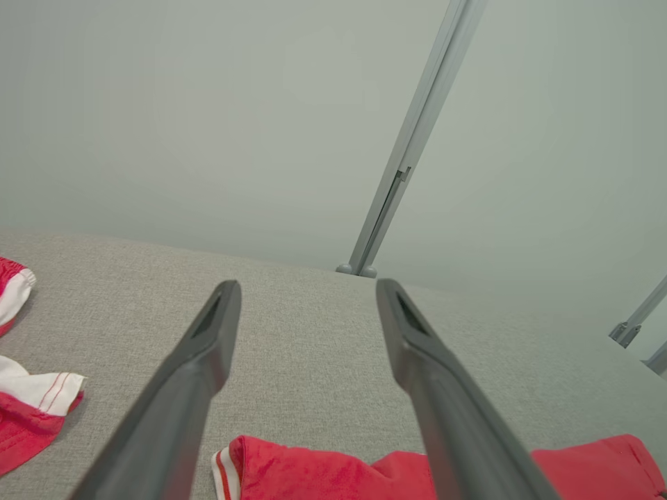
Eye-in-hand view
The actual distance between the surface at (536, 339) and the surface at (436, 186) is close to 16 inches.
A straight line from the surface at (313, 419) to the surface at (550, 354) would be 16 inches long.
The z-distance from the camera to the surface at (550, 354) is 19 inches.
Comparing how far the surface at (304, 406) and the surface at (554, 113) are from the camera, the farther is the surface at (554, 113).
